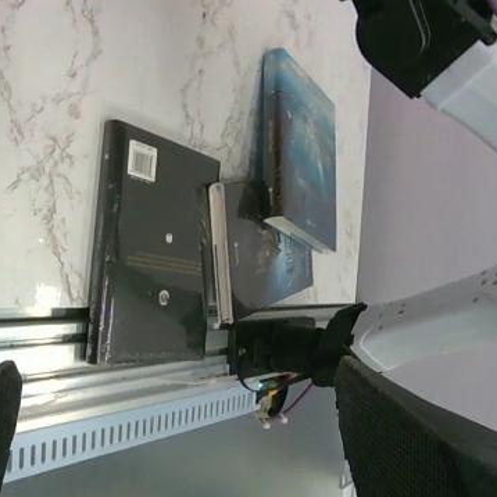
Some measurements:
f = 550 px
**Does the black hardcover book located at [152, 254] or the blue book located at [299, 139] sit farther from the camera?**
the blue book

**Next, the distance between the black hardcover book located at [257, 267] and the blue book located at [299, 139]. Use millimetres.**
167mm

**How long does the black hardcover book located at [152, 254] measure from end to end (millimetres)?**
214mm

